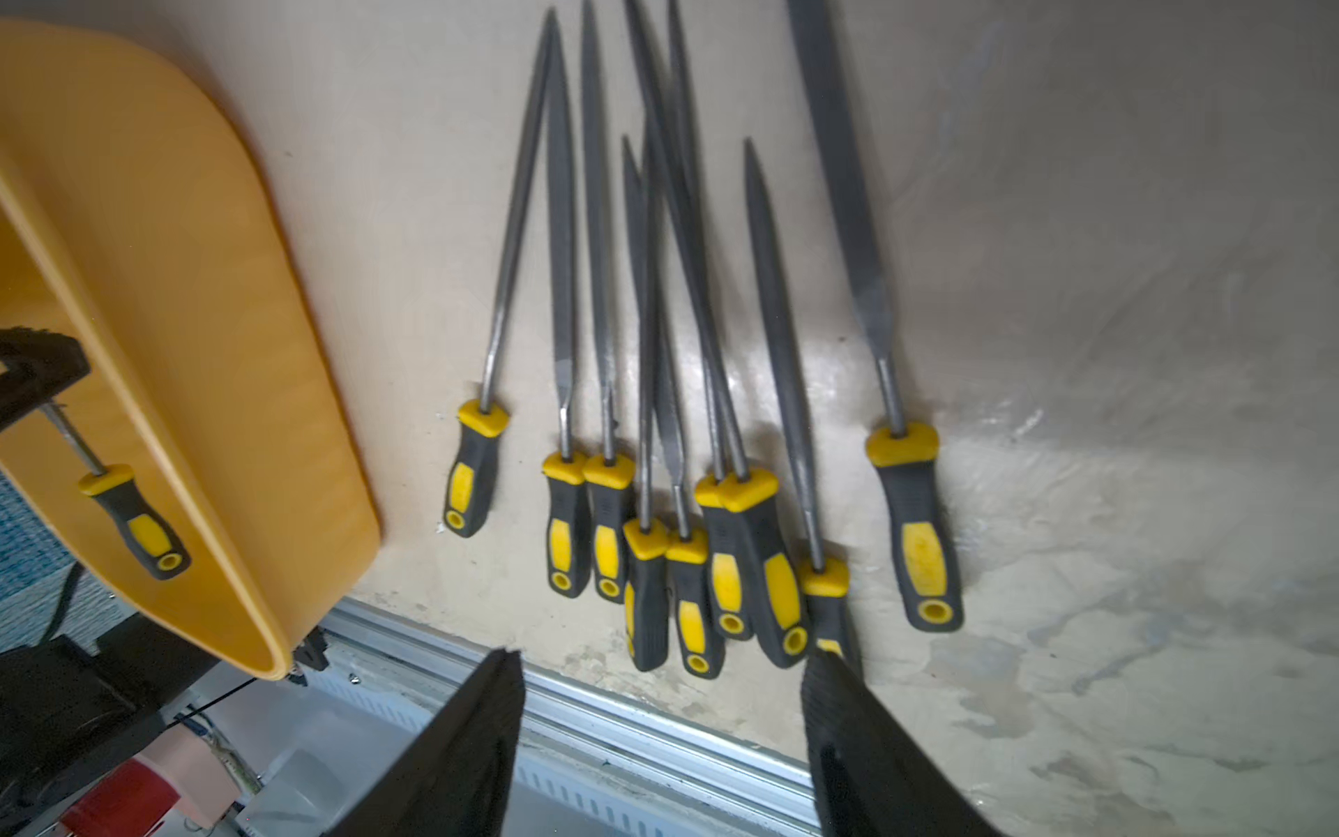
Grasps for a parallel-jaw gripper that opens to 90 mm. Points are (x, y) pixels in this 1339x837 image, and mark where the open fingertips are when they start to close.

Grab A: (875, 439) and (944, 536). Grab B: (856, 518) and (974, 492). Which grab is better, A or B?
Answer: B

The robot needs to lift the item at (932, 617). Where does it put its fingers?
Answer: [[842, 511], [993, 497]]

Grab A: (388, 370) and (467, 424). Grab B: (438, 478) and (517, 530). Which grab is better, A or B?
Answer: B

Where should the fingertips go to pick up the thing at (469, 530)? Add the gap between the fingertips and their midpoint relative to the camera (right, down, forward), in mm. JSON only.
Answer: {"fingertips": [[453, 419], [516, 476]], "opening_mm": 32, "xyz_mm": [-69, 12, 184]}

